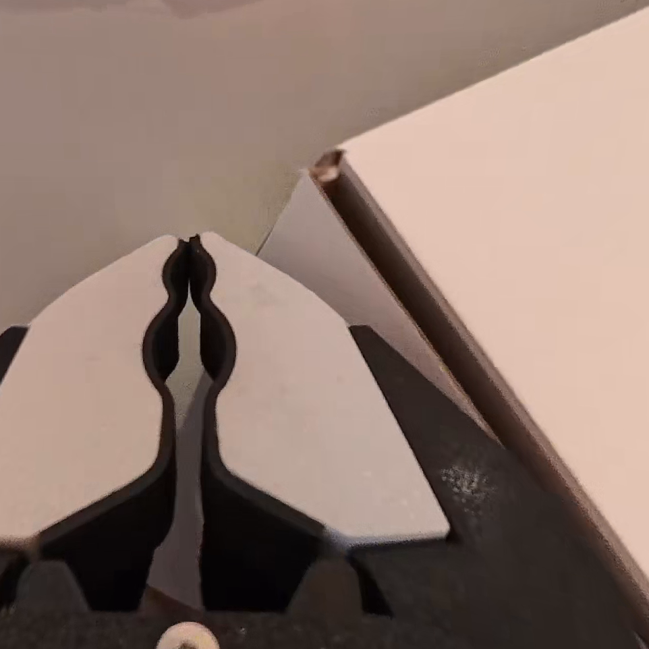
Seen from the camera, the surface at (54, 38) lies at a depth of 21 centimeters.
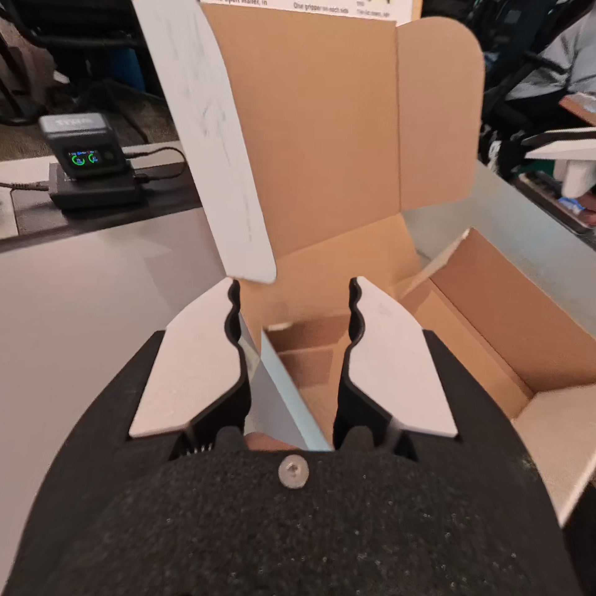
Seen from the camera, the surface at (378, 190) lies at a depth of 37 centimeters.
